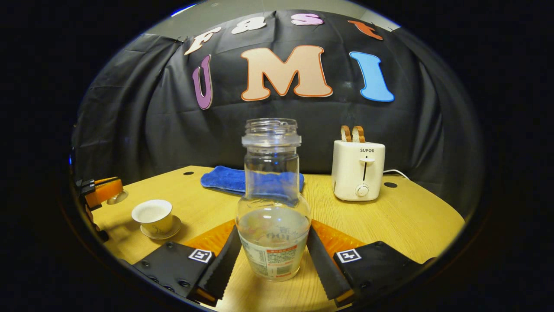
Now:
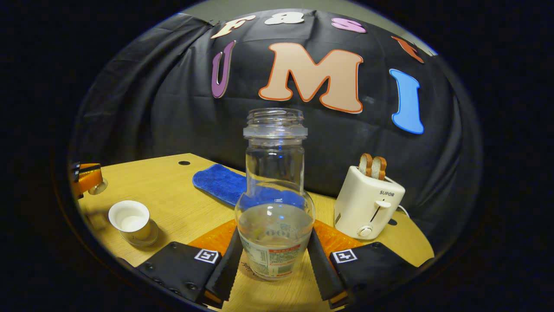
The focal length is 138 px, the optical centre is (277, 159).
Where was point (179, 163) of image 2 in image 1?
[184, 174]
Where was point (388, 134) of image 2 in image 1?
[361, 107]
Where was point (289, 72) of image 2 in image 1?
[263, 74]
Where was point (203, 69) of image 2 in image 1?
[185, 85]
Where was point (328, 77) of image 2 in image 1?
[297, 71]
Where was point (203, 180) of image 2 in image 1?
[210, 179]
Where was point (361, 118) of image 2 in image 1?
[333, 99]
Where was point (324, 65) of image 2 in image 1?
[291, 62]
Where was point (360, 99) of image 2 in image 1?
[329, 83]
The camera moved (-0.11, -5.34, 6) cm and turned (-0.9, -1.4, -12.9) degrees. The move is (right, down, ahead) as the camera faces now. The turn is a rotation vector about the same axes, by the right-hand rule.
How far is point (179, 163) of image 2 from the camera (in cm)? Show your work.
Same point in image 1: (184, 174)
Lens distortion: too large to triangulate
Depth ≈ 54.2 cm
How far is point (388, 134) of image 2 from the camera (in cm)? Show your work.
Same point in image 1: (361, 107)
Lens distortion: too large to triangulate
Depth ≈ 34.8 cm
